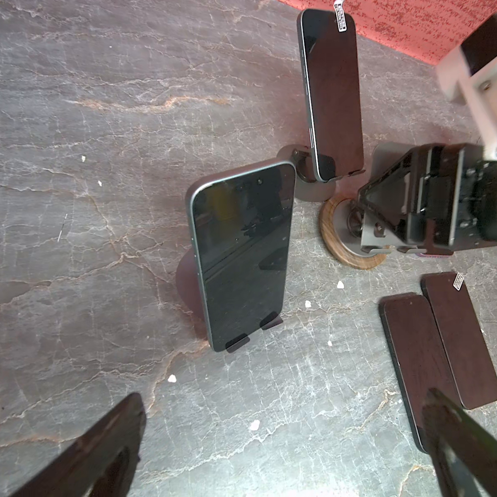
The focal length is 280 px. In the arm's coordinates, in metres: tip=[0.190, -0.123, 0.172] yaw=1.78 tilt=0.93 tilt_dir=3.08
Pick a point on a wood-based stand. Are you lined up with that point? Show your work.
Wood-based stand: pixel (336, 249)
Where the gripper would land if it went straight down: (213, 392)
Error right in the image: about 0.126 m
Error up in the image: about 0.138 m
Image right, in the arm's axes = (cos(yaw), sin(yaw)) = (cos(1.78), sin(1.78)) = (-0.208, 0.978)
Image up, in the arm's axes = (-sin(yaw), cos(yaw)) = (-0.978, -0.208)
Move = error right * image right + error up * image up = 0.126 * (-0.208, 0.978) + 0.138 * (-0.978, -0.208) = (-0.161, 0.095) m
Goal = tip + move = (0.190, -0.123) + (-0.161, 0.095) = (0.029, -0.028) m
Length of the move = sqrt((-0.161)^2 + 0.095^2) = 0.187 m
Lined up (within 0.02 m)? 0.187 >= 0.02, so no
